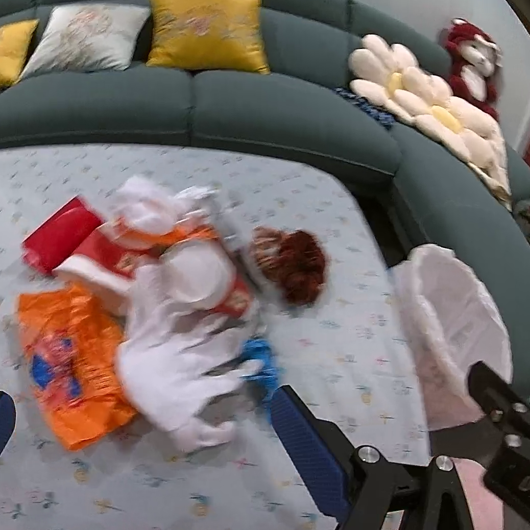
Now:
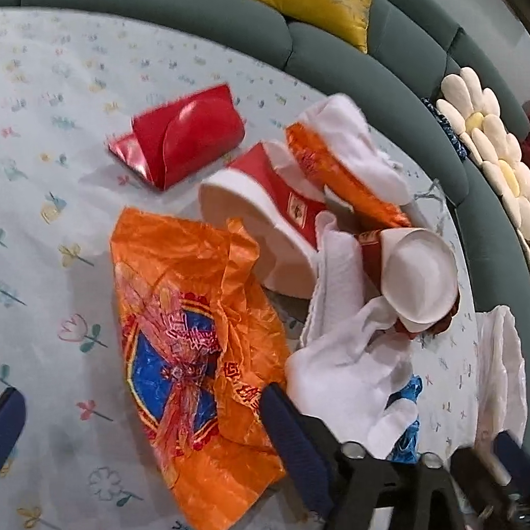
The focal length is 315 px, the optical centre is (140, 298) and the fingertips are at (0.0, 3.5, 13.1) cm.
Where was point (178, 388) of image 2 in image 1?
[57, 377]
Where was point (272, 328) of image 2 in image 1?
[115, 335]
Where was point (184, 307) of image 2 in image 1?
[60, 337]
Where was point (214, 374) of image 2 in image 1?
[74, 366]
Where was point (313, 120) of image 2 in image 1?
[115, 204]
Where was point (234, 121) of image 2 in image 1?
[87, 218]
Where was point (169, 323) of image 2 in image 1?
[52, 347]
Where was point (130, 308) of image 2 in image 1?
[28, 343]
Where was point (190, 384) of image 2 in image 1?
[66, 374]
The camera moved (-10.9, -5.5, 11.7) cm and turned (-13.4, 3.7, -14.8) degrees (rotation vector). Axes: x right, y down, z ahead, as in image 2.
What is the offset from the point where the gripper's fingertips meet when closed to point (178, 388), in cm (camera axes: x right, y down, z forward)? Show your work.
In image 1: (57, 377)
Lens distortion: small
Without the rotation = (57, 377) rotated by (13.4, -3.7, 14.8) degrees = (29, 277)
Disparity in x = 29 - 178 = -149 px
Pixels from centre = 29 - 140 = -111 px
Depth = (focal length × move right - pixels from centre × move ahead) / disparity = (315 × (-10.9) - (-111) × 11.7) / (-149) = (-3433.5 - (-1298.7)) / (-149) = -2134.8 / (-149) = 14.3 cm
Right of the camera = (x - centre x) × depth / focal length = (178 - 140) × 14.3 / 315 = 1.7 cm
Down from the camera = (y - centre y) × depth / focal length = (388 - 298) × 14.3 / 315 = 4.1 cm
From the fingertips = (right, down, depth) - fingertips = (1.7, 4.1, 14.3) - (0.0, 3.5, 13.1) = (1.7, 0.6, 1.2) cm
Between the fingers? maybe
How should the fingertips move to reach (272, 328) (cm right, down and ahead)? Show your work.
In image 1: (115, 335)
Lens distortion: small
Without the rotation = (115, 335) rotated by (13.4, -3.7, 14.8) degrees = (95, 251)
Disparity in x = 95 - 272 = -177 px
Pixels from centre = 95 - 140 = -45 px
Depth = (focal length × move right - pixels from centre × move ahead) / disparity = (315 × (-10.9) - (-45) × 11.7) / (-177) = (-3433.5 - (-526.5)) / (-177) = -2907 / (-177) = 16.4 cm
Right of the camera ≈ 7.4 cm
Down from the camera ≈ 1.7 cm
From the fingertips = (right, down, depth) - fingertips = (7.4, 1.7, 16.4) - (0.0, 3.5, 13.1) = (7.4, -1.8, 3.3) cm
Between the fingers? no
